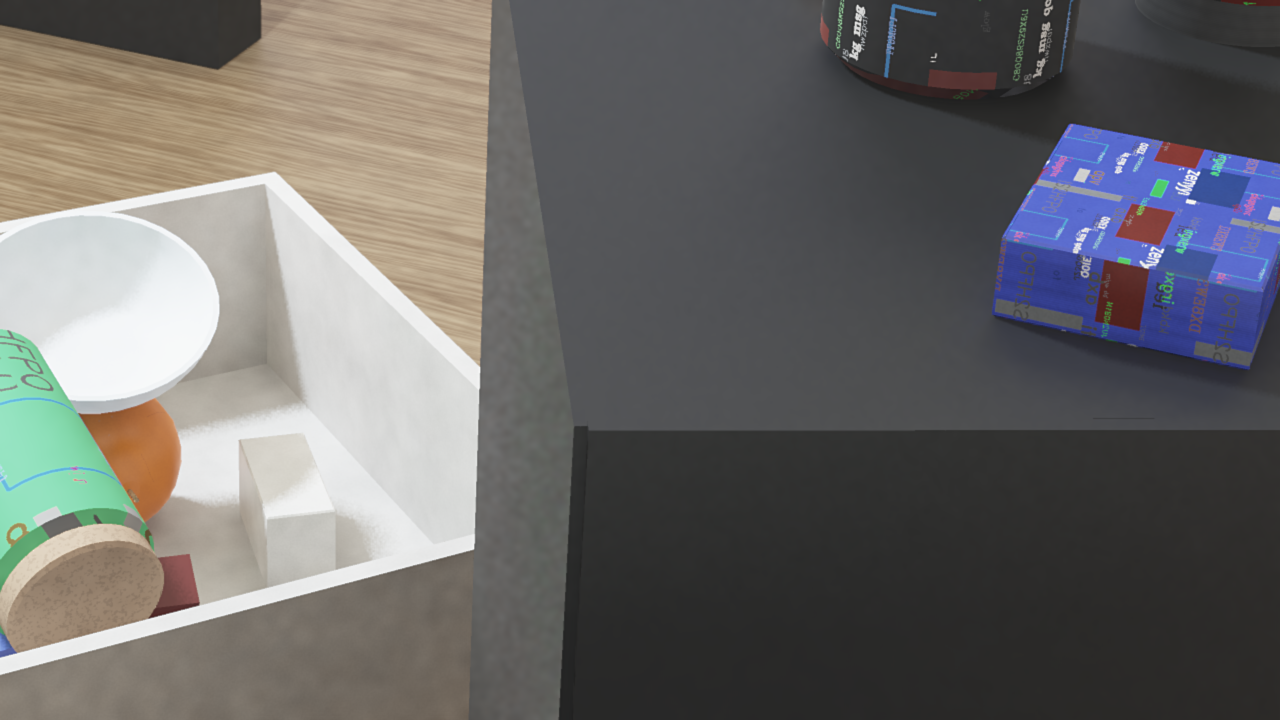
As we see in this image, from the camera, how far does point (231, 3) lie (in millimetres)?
4268

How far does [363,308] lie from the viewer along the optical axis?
4.785ft

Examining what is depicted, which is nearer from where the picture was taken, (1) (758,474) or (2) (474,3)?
(1) (758,474)

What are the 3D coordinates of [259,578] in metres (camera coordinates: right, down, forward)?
(-0.196, 0.113, 1.404)

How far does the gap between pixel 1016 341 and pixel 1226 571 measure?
8.2 cm

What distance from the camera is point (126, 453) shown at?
138.9 cm

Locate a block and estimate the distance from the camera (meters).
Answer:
(285, 508), 1.379 meters

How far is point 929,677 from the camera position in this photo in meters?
0.727

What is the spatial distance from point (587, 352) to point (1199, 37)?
0.321 m

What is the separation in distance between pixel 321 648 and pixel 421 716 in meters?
0.073

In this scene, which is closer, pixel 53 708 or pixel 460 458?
pixel 53 708

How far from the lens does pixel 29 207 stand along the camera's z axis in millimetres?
3820

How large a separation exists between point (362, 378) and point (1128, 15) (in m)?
0.630

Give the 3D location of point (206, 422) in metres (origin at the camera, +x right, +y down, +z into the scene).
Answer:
(-0.245, 0.035, 1.539)

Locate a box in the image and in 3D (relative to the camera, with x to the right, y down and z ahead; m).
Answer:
(1146, 247), at (0.136, -0.030, 0.734)

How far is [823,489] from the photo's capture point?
695 millimetres

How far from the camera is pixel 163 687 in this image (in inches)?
46.03

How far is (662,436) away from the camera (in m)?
0.683

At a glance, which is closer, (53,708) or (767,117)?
(767,117)
